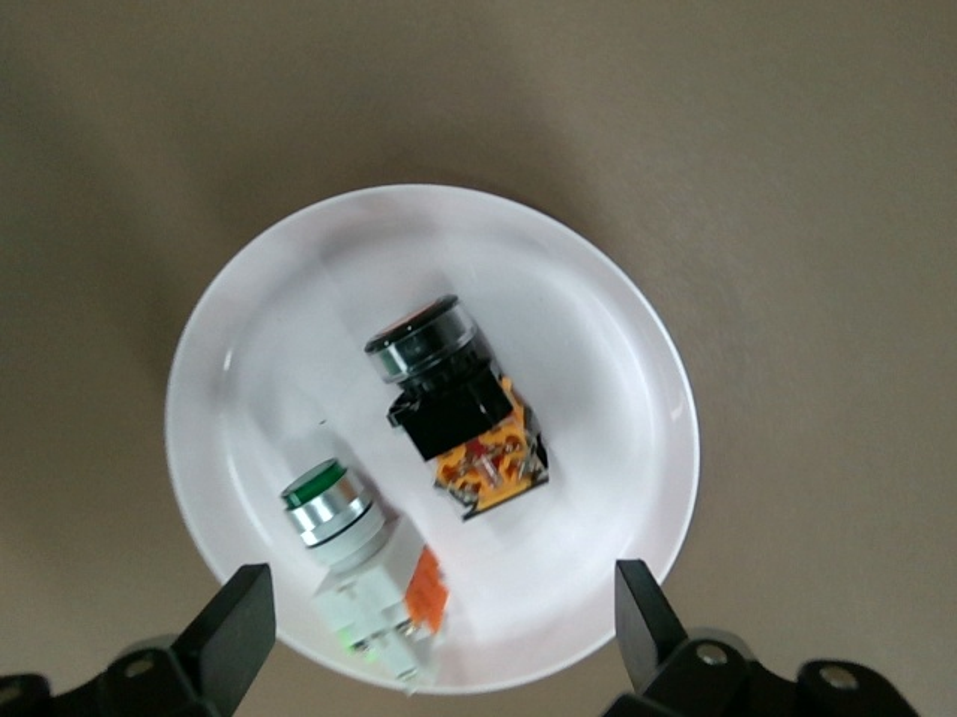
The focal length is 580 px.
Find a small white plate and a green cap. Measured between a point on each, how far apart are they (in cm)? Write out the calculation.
Small white plate: at (277, 389), depth ~ 21.3 cm
Green cap: at (323, 477), depth ~ 19.7 cm
Gap in the image plane ~ 3.6 cm
Depth gap = 21.3 - 19.7 = 1.6 cm
Distance = sqrt(gap in the image plane**2 + depth gap**2) = sqrt(3.6**2 + 1.6**2) = 3.9 cm
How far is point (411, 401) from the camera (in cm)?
18.5
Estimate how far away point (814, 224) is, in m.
0.19
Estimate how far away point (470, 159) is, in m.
0.19
